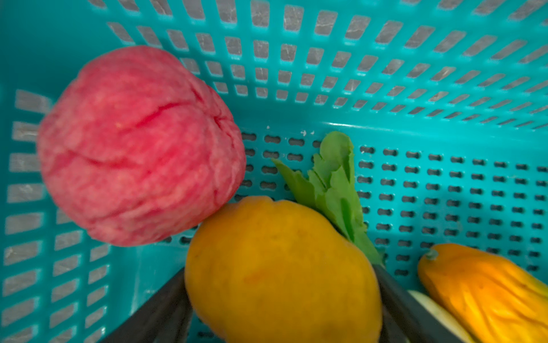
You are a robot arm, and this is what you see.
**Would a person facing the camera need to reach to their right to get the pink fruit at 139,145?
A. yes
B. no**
A

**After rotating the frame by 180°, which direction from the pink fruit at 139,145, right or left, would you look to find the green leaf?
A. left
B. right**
A

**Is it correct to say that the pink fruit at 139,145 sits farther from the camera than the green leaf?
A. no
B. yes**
A

